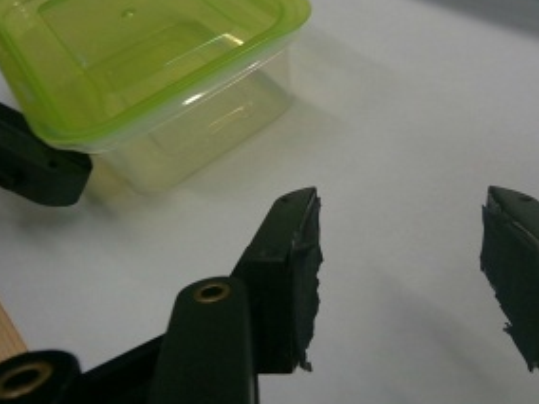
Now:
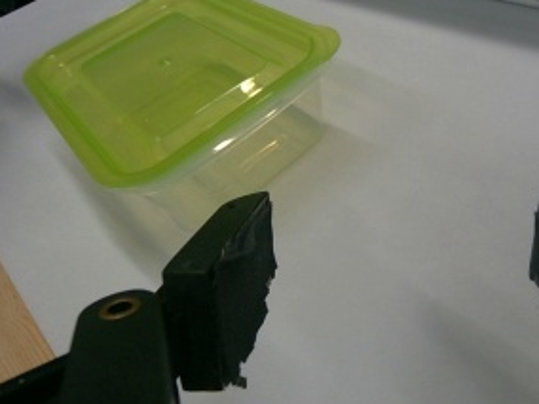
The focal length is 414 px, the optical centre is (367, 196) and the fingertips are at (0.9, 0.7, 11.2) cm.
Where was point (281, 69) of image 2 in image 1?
[249, 33]
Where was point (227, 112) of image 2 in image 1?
[188, 72]
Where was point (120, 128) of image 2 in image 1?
[74, 79]
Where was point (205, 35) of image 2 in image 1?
out of view
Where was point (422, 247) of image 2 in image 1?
[383, 226]
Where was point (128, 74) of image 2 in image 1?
[88, 22]
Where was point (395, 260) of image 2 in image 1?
[357, 237]
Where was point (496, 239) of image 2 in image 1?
[454, 222]
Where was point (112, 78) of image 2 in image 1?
[71, 25]
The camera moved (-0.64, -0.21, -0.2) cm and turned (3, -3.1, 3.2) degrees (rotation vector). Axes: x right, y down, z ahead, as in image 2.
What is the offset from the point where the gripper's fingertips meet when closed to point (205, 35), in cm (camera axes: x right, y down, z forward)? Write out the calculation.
Same point in image 1: out of view, so can't triangulate
Depth ≈ 21.8 cm
Right of the camera = (x - centre x) · depth / focal length = (205 - 367) · 21.8 / 414 = -8.5 cm
Down from the camera = (y - centre y) · depth / focal length = (35 - 196) · 21.8 / 414 = -8.5 cm
From the fingertips = (right, down, depth) - fingertips = (-8.5, -8.5, 21.8) - (0.9, 0.7, 11.2) = (-9.4, -9.2, 10.6) cm
Is that point where the fingertips would close? no
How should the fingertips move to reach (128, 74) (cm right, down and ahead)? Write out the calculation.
Same point in image 1: (88, 22)
Lens distortion: small, but the shift is too small to rely on once the turn is undone
Depth ≈ 20.8 cm
Right of the camera = (x - centre x) · depth / focal length = (128 - 367) · 20.8 / 414 = -12.0 cm
Down from the camera = (y - centre y) · depth / focal length = (74 - 196) · 20.8 / 414 = -6.1 cm
From the fingertips = (right, down, depth) - fingertips = (-12.0, -6.1, 20.8) - (0.9, 0.7, 11.2) = (-12.9, -6.8, 9.6) cm
Is that point where the fingertips would close? no
